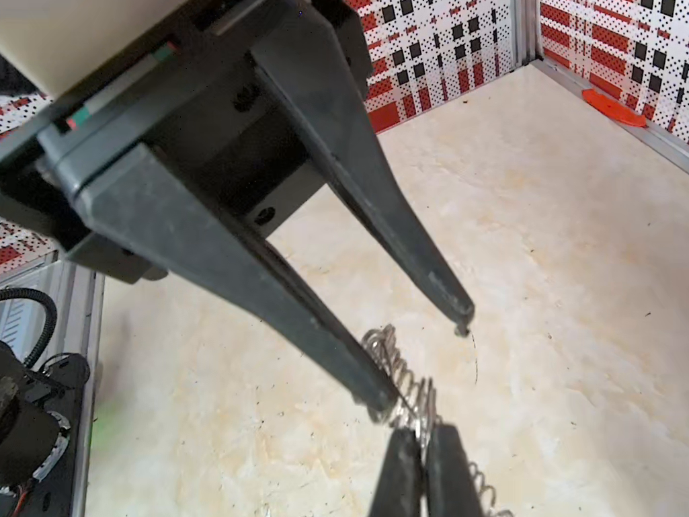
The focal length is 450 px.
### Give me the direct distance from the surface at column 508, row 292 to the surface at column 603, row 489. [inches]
about 7.2 inches

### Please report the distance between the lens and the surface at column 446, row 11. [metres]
about 0.674 metres

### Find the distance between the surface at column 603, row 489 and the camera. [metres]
about 0.336 metres

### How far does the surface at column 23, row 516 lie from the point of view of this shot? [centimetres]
about 48.7 centimetres

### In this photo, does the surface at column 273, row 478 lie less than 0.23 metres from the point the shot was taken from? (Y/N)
N

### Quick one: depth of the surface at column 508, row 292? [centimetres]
about 46.1 centimetres

